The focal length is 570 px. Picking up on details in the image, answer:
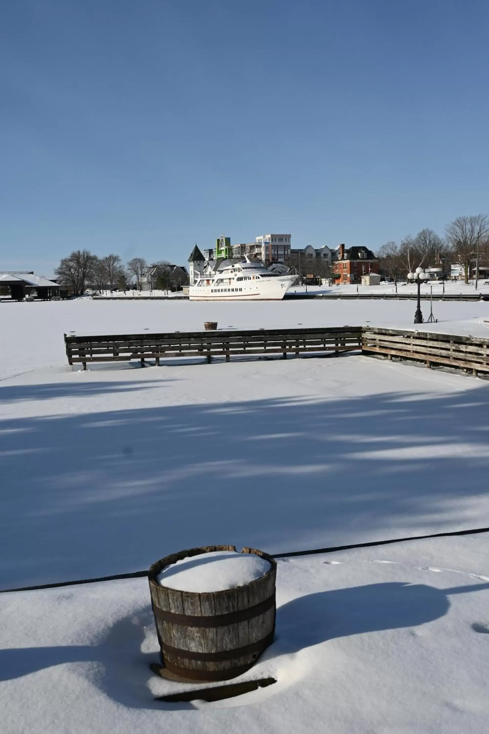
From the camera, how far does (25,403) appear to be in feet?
42.1

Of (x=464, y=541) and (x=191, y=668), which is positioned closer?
(x=191, y=668)

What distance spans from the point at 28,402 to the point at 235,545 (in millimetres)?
9060

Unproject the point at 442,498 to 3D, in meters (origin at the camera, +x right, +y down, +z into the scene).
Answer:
(2.28, 1.52, 6.53)

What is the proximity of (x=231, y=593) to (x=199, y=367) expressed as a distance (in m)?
15.3

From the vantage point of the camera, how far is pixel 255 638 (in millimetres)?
3148

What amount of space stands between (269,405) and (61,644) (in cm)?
883

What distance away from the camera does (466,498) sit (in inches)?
258

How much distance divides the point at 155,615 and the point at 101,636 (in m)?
0.63

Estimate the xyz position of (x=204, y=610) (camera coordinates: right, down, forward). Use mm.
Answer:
(-210, 1272, 2961)

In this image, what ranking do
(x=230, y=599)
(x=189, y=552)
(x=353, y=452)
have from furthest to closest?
1. (x=353, y=452)
2. (x=189, y=552)
3. (x=230, y=599)

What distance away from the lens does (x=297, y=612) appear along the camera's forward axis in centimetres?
379

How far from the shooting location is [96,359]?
18.3m

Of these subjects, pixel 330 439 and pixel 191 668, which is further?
pixel 330 439

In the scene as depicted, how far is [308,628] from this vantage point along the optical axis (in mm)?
3568

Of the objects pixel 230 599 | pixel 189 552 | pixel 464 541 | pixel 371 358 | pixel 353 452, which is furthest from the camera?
pixel 371 358

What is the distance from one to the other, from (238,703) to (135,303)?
3089 inches

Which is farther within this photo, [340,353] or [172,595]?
[340,353]

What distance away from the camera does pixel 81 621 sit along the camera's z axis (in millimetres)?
3717

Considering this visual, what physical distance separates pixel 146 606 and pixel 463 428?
738cm

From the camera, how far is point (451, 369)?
16.2 metres

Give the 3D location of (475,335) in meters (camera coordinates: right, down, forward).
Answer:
(7.11, -0.98, 17.47)

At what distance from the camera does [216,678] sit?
3094mm
